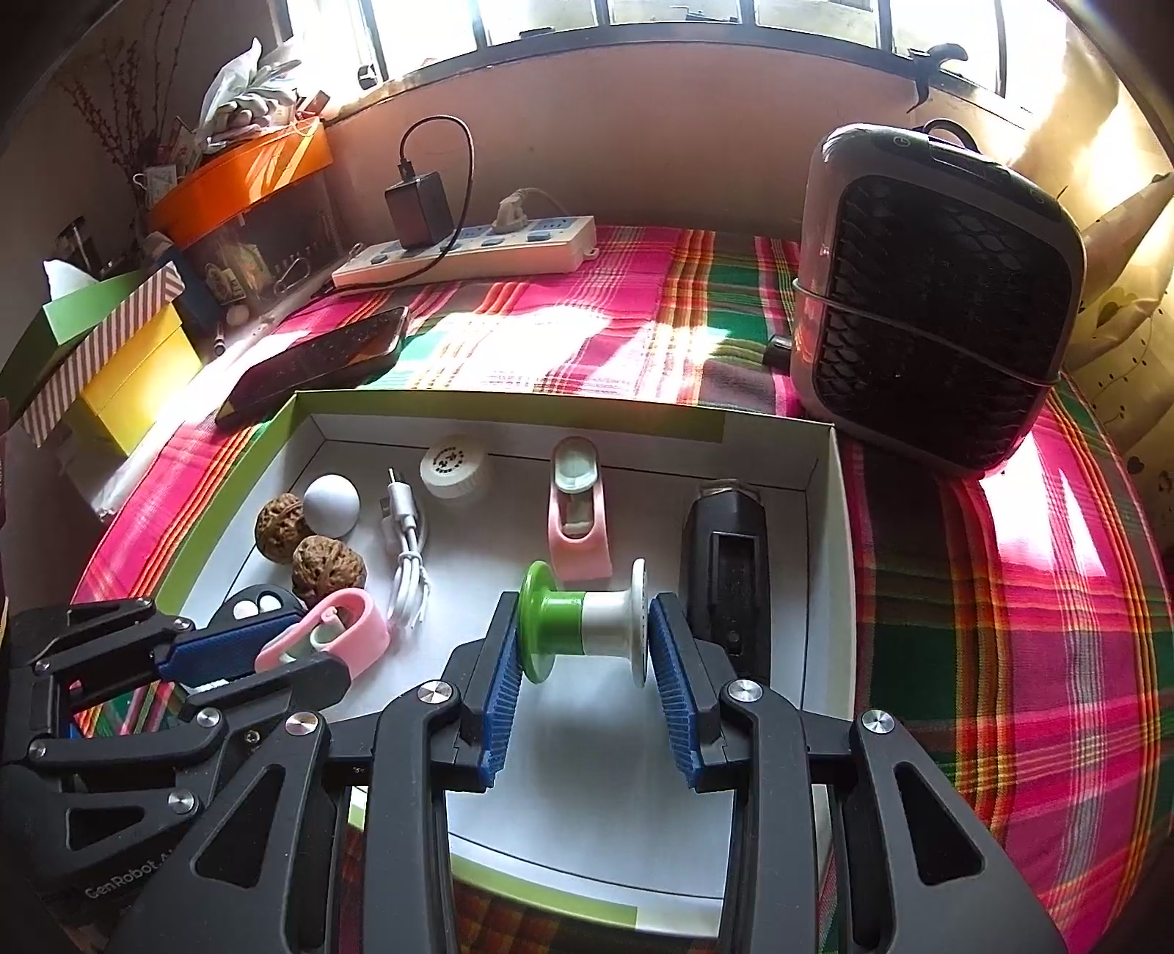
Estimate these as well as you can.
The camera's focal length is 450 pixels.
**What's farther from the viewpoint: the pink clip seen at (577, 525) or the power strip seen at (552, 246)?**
I'd go with the power strip.

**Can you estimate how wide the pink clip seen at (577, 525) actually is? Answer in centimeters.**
I'd say 1.8 cm.

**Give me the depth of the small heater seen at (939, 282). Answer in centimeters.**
About 10.2 cm from the camera.

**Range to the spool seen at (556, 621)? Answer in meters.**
I'd estimate 0.106 m.

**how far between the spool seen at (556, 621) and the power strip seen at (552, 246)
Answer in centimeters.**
About 28.6 cm, straight-line.

